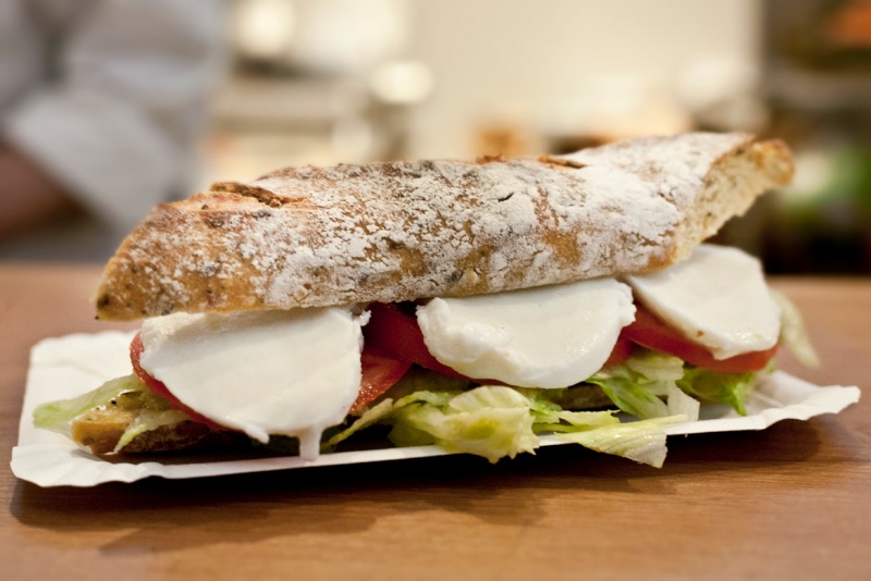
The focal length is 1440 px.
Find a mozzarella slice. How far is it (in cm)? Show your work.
Pixel: (260, 368)
Opposite edges: (143, 355), (358, 381)
Size in pixels = sqrt((358 - 143)^2 + (381 - 355)^2) = 217 px
True size ≈ 5.2 cm
Depth = focal length * true size / size in pixels = 1440 * 5.2 / 217 = 34.5 cm
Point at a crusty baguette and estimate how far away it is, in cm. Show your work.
Pixel: (433, 225)
Opposite edges: (107, 269), (787, 176)
Size in pixels = sqrt((787 - 107)^2 + (269 - 176)^2) = 686 px
True size ≈ 17.8 cm
Depth = focal length * true size / size in pixels = 1440 * 17.8 / 686 = 37.4 cm
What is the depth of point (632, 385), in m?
0.386
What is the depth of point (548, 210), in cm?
38.3
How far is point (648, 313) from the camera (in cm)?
39.1
